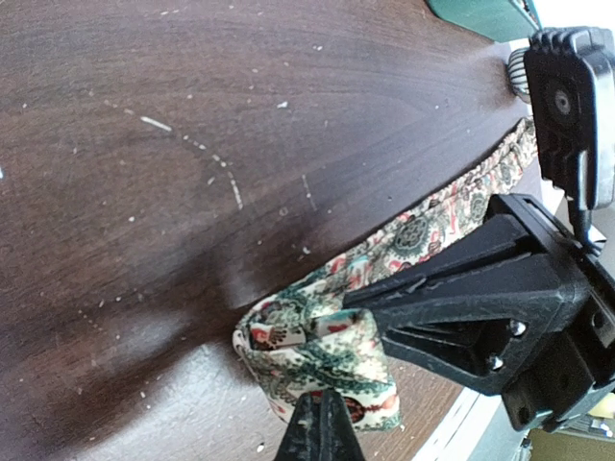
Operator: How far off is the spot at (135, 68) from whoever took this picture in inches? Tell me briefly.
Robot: The depth of the spot at (135, 68) is 3.8 in.
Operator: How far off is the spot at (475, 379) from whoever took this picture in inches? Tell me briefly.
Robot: The depth of the spot at (475, 379) is 4.4 in.
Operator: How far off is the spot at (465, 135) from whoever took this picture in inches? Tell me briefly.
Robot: The depth of the spot at (465, 135) is 11.0 in.
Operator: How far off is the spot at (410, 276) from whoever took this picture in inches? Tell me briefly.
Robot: The depth of the spot at (410, 276) is 4.4 in.
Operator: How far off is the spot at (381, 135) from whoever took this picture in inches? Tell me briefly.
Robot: The depth of the spot at (381, 135) is 7.5 in.
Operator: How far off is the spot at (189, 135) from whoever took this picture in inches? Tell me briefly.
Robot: The depth of the spot at (189, 135) is 4.5 in.
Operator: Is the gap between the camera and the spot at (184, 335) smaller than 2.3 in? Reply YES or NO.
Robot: NO.
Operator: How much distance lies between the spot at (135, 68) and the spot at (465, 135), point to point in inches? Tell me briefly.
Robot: distance from the spot at (135, 68) to the spot at (465, 135) is roughly 11.1 in
